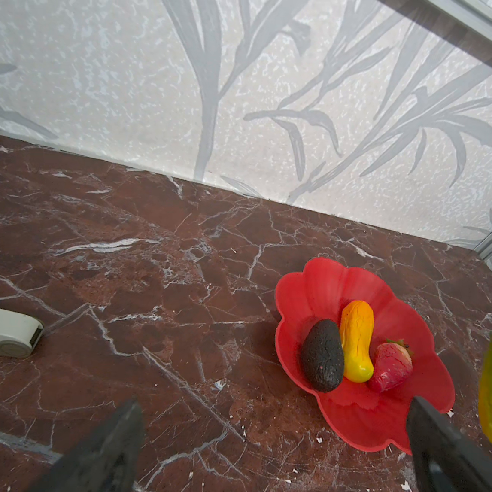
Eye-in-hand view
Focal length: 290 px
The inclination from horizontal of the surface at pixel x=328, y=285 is 46°.
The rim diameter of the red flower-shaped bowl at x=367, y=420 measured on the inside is 23 cm.
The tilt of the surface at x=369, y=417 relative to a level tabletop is 30°.
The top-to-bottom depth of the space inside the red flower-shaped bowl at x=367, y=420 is 5 cm.
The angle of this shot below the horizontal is 41°.
